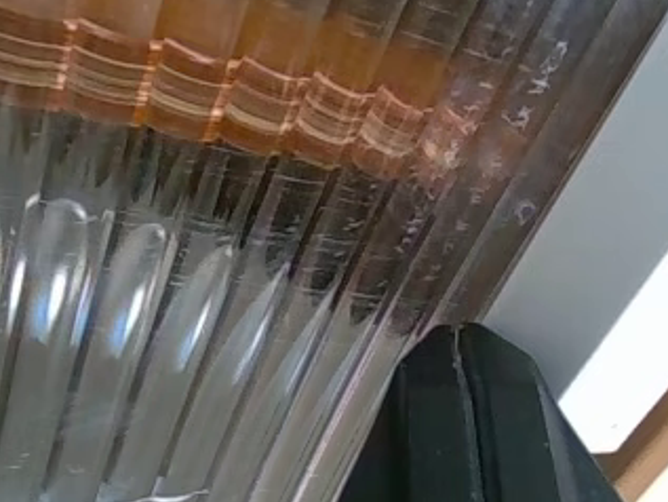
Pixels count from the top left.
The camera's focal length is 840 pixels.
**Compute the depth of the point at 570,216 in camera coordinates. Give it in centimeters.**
Depth: 10.0 centimeters.

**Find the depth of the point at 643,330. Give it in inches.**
Looks like 3.6 inches.

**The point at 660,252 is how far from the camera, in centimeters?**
The point at 660,252 sits about 8.6 centimeters away.

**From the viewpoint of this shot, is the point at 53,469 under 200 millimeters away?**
yep

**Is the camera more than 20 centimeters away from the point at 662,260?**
nope

